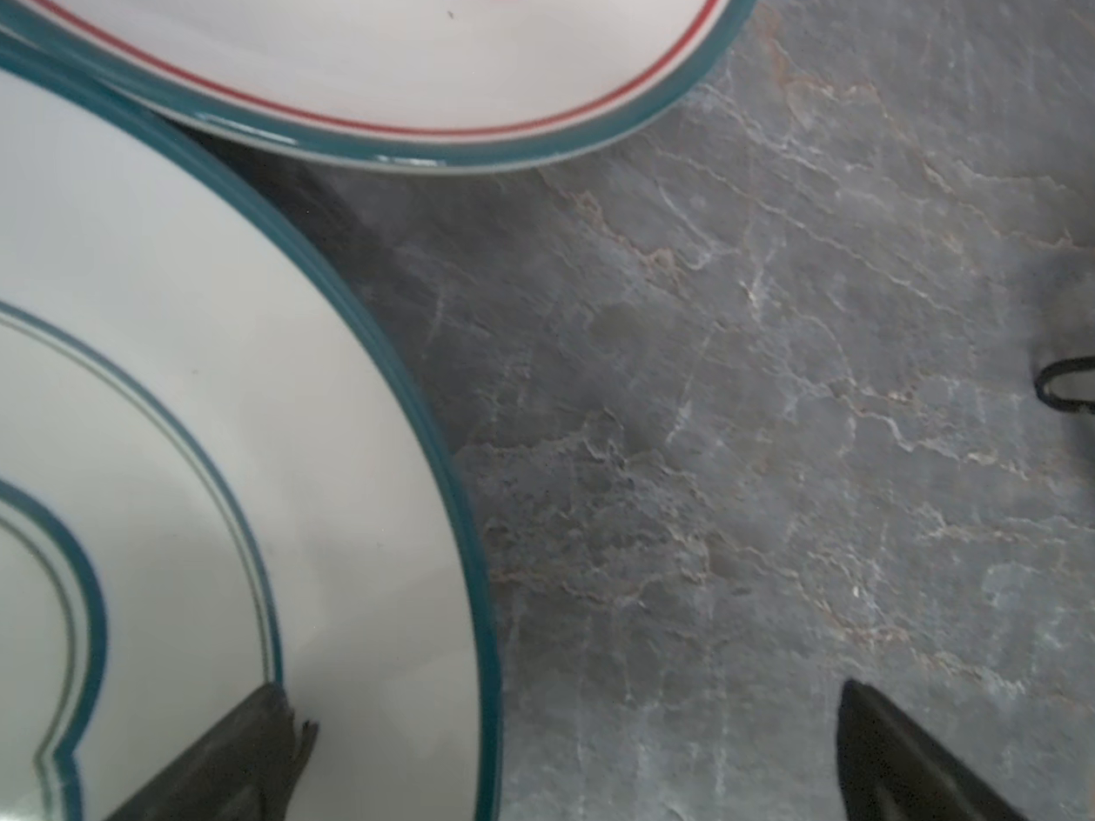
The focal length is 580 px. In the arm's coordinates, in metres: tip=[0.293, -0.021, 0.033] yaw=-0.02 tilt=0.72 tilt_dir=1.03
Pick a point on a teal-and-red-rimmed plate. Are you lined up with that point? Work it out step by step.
Teal-and-red-rimmed plate: at (379, 7)
Going straight down, the gripper lands at: (516, 653)
Offset right in the image: about -0.032 m
Offset up in the image: about 0.124 m
Image right, in the arm's axes = (cos(yaw), sin(yaw)) = (cos(-0.02), sin(-0.02)) = (1.000, -0.020)
Image up, in the arm's axes = (-sin(yaw), cos(yaw)) = (0.020, 1.000)
Move = offset right * image right + offset up * image up = -0.032 * (1.000, -0.020) + 0.124 * (0.020, 1.000) = (-0.030, 0.125) m
Goal = tip + move = (0.293, -0.021) + (-0.030, 0.125) = (0.263, 0.104) m
Length of the move = sqrt((-0.030)^2 + 0.125^2) = 0.129 m
Lined up (within 0.02 m)? 0.129 >= 0.02, so no
